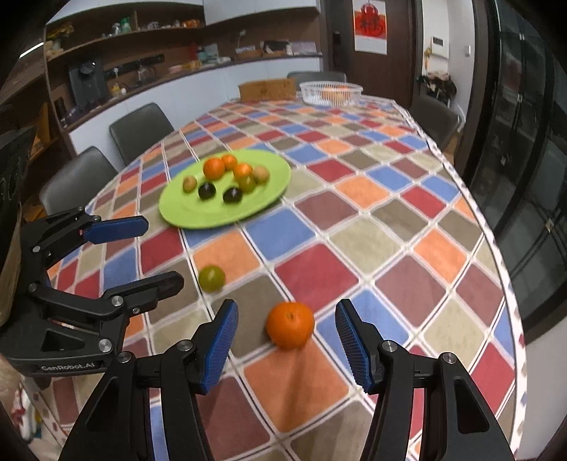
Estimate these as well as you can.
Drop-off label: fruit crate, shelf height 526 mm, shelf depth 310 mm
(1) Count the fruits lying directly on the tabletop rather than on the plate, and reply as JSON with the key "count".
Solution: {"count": 2}
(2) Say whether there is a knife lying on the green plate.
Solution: No, there isn't.
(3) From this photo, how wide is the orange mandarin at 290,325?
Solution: 4.1 centimeters
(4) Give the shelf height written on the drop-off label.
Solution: 526 mm
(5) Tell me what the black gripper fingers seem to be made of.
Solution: They seem to be made of black plastic.
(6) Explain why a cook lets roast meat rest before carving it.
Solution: Resting helps the meat hold on to its juices when it is cut.
